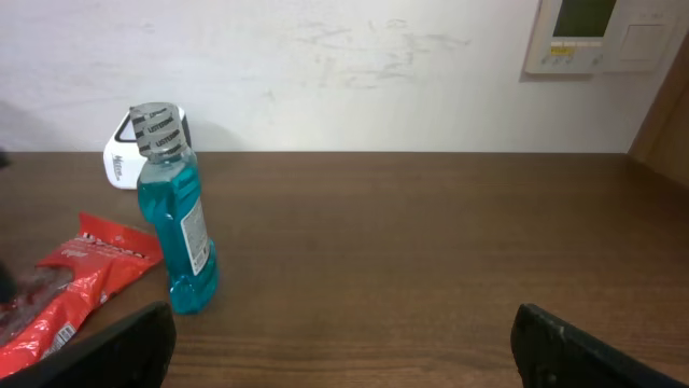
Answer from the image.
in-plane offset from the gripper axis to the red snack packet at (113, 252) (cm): left: 21.5, down: 11.5
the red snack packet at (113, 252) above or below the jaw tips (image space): above
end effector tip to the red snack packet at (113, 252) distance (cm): 31.5
